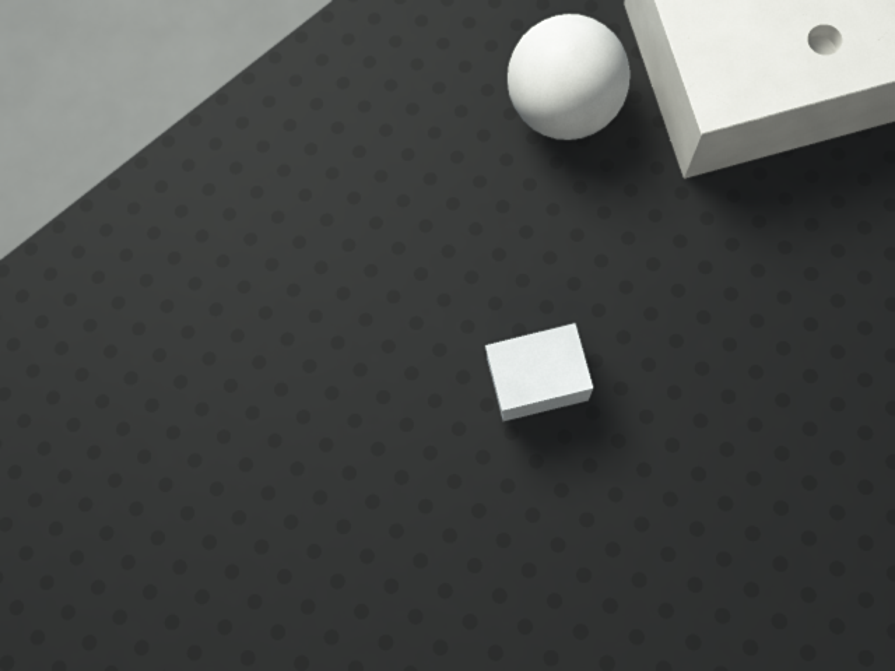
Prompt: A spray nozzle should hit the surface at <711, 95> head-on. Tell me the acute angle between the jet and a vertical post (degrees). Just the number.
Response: 0

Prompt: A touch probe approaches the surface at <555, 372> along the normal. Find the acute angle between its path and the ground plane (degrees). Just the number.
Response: 90

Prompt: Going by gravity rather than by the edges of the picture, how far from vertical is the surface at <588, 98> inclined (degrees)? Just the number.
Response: 41

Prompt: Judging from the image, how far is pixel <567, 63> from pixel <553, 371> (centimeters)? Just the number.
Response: 14

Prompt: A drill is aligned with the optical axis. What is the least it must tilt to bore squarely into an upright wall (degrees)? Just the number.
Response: 76

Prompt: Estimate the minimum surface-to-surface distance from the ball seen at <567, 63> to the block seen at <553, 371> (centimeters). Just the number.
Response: 9

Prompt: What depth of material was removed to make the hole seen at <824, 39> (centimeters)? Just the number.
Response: 1

